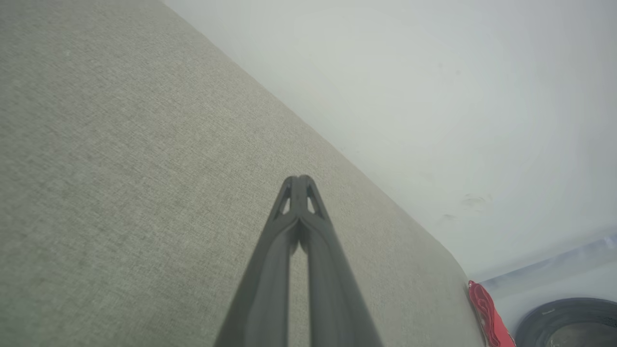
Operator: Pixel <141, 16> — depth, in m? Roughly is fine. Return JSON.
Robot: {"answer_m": 0.30}
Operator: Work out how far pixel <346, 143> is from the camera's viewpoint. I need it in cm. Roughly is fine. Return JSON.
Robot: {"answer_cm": 72}
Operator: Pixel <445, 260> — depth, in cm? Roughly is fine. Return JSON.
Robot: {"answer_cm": 53}
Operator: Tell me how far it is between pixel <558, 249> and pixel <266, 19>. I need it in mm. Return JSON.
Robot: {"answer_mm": 1350}
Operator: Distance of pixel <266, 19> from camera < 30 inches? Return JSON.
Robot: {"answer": true}
